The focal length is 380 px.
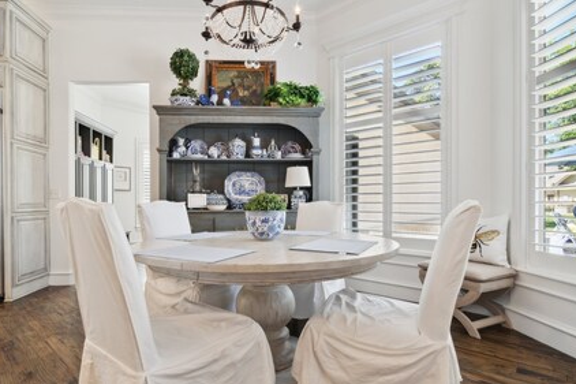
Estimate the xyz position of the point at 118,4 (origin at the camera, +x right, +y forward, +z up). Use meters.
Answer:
(-1.85, 4.07, 2.02)

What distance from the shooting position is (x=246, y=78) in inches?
164

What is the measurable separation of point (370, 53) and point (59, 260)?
396cm

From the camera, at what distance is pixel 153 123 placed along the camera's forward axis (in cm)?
415

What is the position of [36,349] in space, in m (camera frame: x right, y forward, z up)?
(-1.64, 2.34, -1.02)

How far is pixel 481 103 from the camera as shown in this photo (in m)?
3.22

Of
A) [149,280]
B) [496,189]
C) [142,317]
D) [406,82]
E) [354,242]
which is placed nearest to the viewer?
[142,317]

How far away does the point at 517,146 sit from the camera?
290 cm

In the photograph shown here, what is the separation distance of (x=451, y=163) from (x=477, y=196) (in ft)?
1.16

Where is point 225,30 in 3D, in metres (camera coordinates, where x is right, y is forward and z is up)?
(-0.44, 2.64, 1.11)

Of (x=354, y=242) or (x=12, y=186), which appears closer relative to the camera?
(x=354, y=242)

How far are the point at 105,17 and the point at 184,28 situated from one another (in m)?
0.87

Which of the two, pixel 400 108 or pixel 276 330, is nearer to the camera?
pixel 276 330

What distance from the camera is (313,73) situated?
14.3 feet

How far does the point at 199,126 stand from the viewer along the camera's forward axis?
13.5ft

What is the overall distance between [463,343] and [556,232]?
0.95m

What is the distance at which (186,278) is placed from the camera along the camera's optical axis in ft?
4.77

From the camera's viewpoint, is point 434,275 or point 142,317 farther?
point 434,275

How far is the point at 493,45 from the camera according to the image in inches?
124

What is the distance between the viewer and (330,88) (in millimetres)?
4205

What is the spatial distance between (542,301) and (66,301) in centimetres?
387

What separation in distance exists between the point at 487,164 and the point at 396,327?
2189 mm

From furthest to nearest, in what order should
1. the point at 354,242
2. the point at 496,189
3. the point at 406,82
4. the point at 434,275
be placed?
the point at 406,82
the point at 496,189
the point at 354,242
the point at 434,275
